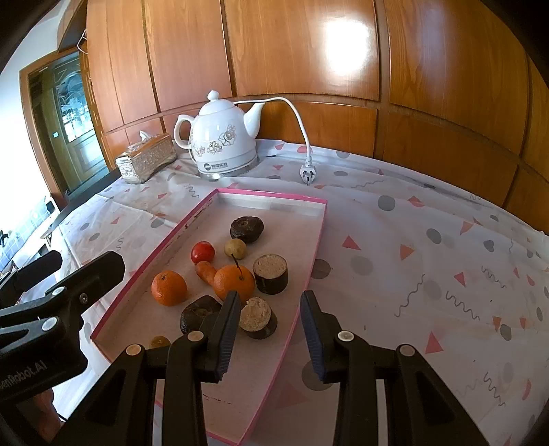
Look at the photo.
- proximity winner the surface at (313,113) vs the surface at (222,358): the surface at (222,358)
- estimated depth of the surface at (326,229): 28 cm
- the surface at (213,317) depth estimate: 9 cm
- the surface at (257,310) distance from lens: 18 cm
- the surface at (283,421) camera range: 12 cm
- the surface at (119,252) camera distance: 29 cm
- direct distance the surface at (257,310)–the surface at (119,252): 28 cm
- est. distance the surface at (213,317) to the surface at (313,113): 48 cm
